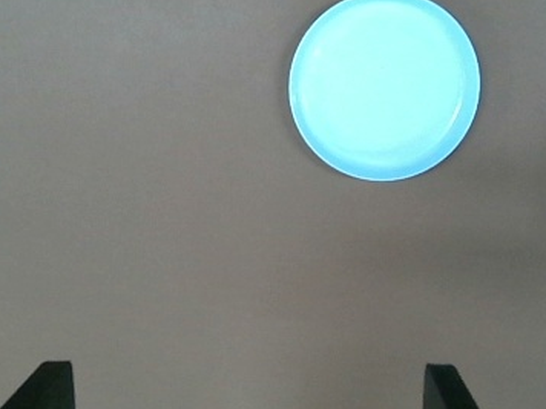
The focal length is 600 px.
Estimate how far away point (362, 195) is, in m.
0.621
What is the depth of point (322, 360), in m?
0.655
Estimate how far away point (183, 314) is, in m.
0.658
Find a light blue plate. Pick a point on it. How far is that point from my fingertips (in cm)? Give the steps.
Where the fingertips would meet: at (248, 398), depth ≈ 16.4 cm
Light blue plate: at (384, 83), depth ≈ 59.4 cm
Ahead = object depth - fingertip depth = 59.4 - 16.4 = 43.0 cm
Right of the fingertips ≈ 10.9 cm
Down from the fingertips ≈ -15.2 cm
Total distance = sqrt(ahead^2 + right^2 + down^2) = sqrt(43.0^2 + 10.9^2 + (-15.2)^2) = 46.9 cm
